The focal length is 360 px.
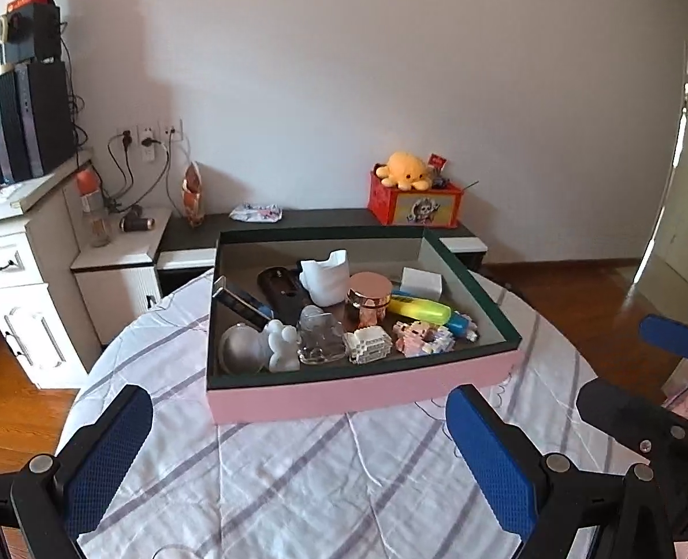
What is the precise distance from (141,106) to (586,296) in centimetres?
254.2

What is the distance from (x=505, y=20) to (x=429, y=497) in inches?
69.14

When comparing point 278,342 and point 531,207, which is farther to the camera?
point 531,207

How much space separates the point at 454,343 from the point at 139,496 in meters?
0.328

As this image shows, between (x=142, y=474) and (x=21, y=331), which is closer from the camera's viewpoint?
(x=142, y=474)

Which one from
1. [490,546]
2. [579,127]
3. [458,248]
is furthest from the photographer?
[579,127]

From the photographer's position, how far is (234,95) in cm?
110.9

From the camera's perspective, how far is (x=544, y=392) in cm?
31.8

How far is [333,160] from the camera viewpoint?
134.9 cm

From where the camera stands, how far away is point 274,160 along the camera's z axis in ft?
4.217

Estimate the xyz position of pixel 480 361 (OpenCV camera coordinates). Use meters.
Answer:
(0.124, 0.073, 0.299)

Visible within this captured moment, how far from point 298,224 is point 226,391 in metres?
1.083

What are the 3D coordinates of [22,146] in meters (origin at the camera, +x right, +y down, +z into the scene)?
(-0.925, -0.409, 0.669)

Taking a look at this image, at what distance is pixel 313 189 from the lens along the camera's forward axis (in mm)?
1392

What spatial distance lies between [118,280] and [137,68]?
76.3cm

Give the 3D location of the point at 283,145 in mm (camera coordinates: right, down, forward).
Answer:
(-216, -508, 1262)

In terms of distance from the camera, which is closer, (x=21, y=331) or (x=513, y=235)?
(x=21, y=331)

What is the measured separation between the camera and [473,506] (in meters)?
0.219

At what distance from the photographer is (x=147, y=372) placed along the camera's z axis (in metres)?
0.290

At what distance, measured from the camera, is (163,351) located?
315 millimetres

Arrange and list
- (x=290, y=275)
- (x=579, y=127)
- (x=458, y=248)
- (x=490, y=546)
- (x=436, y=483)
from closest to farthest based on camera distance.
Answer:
(x=490, y=546) < (x=436, y=483) < (x=290, y=275) < (x=458, y=248) < (x=579, y=127)

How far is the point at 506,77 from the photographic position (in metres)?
1.314

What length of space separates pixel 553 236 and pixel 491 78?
106.2 cm
